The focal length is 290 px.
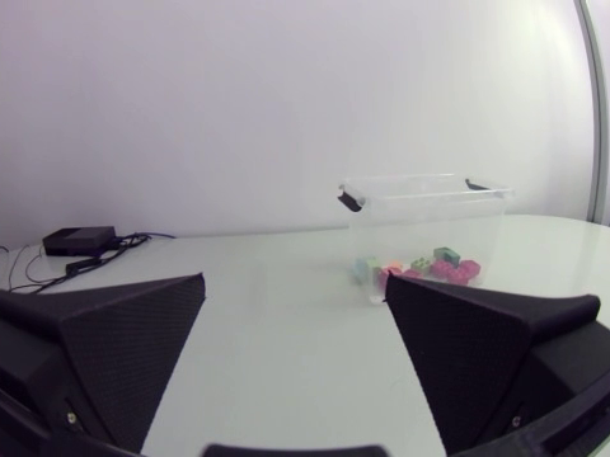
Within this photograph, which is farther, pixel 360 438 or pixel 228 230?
pixel 228 230

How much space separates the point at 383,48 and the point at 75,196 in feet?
3.502

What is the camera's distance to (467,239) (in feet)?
1.348

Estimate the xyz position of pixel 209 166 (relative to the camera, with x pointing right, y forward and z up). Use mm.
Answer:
(-262, 744, 167)

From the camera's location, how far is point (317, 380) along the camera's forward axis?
0.297 metres

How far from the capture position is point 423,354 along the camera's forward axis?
0.079 metres

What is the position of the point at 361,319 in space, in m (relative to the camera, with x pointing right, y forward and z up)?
(0.084, 0.407, -0.135)

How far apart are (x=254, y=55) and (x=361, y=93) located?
309 millimetres

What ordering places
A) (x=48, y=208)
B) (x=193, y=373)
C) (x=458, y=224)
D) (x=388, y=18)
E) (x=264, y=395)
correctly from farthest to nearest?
1. (x=48, y=208)
2. (x=388, y=18)
3. (x=458, y=224)
4. (x=193, y=373)
5. (x=264, y=395)

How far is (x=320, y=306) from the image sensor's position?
17.54 inches

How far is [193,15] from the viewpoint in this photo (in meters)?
0.602

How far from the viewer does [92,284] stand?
0.493 meters

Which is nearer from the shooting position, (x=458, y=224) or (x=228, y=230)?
(x=458, y=224)

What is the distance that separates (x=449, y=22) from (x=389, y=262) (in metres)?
0.804

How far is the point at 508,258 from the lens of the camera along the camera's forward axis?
1.735ft

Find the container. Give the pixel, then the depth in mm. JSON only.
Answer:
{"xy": [427, 212], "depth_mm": 378}

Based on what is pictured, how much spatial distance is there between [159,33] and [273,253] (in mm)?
702

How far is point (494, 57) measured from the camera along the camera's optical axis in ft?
2.263
